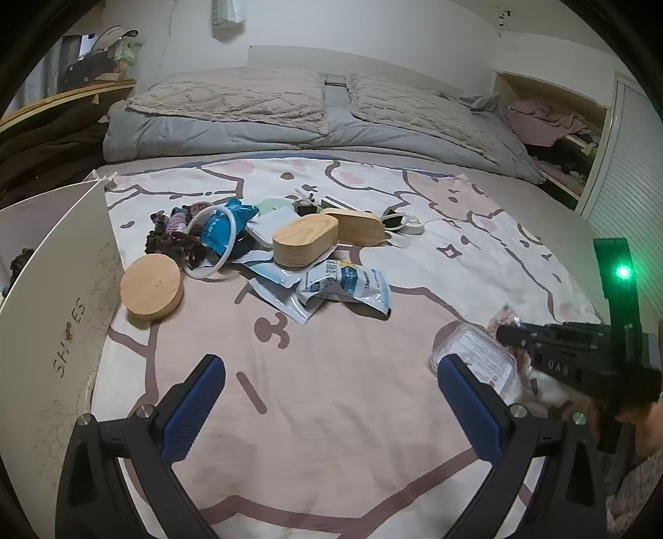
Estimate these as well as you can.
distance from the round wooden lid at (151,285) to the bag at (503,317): 14 inches
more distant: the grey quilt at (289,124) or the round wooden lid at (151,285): the grey quilt
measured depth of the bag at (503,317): 9 inches
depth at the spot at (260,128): 25 inches
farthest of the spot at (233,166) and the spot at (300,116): the spot at (300,116)
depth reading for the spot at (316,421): 6 inches
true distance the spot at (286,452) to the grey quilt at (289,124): 32 inches
